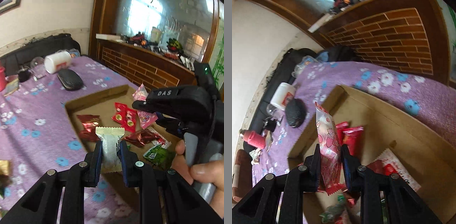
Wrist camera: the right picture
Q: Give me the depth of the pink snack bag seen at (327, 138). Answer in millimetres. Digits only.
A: 101
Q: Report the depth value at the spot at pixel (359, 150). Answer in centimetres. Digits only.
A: 16.1
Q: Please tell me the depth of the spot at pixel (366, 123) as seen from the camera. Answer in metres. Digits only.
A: 0.178
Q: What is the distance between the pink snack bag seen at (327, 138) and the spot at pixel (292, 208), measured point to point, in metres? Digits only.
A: 0.071
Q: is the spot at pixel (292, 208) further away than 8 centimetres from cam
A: no
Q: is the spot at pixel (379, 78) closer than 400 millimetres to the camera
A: yes
